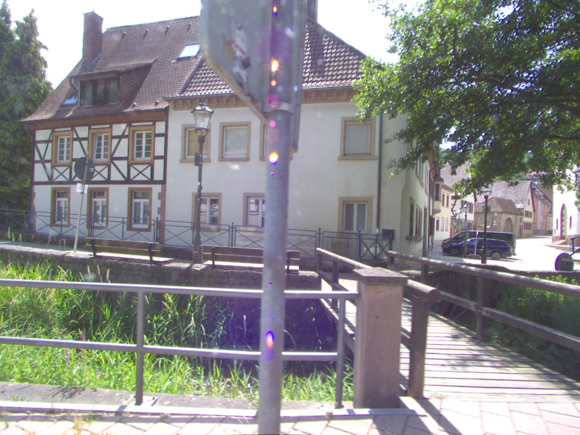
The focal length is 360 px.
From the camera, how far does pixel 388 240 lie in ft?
44.0

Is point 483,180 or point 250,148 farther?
point 250,148

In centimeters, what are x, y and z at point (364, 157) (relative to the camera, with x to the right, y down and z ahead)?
(277, -217, 1367)

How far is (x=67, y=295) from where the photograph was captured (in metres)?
7.59

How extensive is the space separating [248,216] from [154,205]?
4447 millimetres

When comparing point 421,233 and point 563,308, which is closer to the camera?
point 563,308

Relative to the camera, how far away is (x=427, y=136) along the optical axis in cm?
958

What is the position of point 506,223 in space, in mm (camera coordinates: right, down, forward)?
(40197, 1010, 69023)

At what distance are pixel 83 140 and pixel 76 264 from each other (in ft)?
36.5

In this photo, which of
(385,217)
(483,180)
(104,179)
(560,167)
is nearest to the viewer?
(483,180)

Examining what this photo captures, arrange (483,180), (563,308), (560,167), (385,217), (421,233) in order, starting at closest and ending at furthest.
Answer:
1. (563,308)
2. (483,180)
3. (385,217)
4. (560,167)
5. (421,233)

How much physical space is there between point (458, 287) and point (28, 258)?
41.0 feet

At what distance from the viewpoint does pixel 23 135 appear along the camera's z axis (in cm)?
1919

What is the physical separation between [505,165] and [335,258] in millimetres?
6943

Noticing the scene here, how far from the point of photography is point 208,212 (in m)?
15.1

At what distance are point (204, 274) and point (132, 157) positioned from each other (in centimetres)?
1094

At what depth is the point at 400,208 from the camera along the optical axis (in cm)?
1335

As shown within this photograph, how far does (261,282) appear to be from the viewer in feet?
23.8

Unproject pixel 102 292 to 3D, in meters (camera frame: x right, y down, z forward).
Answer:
(-4.22, 1.62, 7.74)

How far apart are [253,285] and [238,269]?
1.49 feet

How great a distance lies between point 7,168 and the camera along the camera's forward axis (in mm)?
18990

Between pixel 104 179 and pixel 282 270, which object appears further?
pixel 104 179

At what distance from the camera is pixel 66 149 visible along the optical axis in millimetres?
17194
